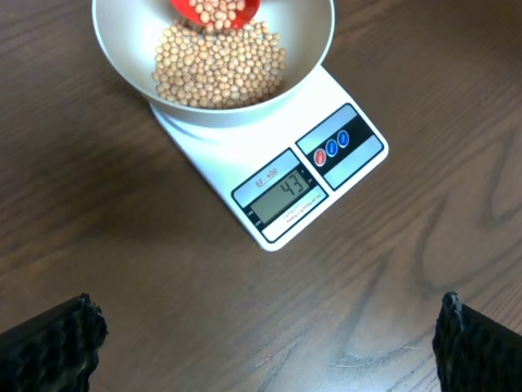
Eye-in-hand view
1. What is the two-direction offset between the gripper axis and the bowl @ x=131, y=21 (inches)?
4.3 inches left and 2.9 inches up
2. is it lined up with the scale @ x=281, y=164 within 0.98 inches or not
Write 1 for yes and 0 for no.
0
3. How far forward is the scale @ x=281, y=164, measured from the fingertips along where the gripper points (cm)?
21.5 centimeters
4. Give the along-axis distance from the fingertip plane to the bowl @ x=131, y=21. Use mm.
230 millimeters
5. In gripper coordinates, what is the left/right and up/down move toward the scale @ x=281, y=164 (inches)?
0.3 inches right and 1.5 inches down
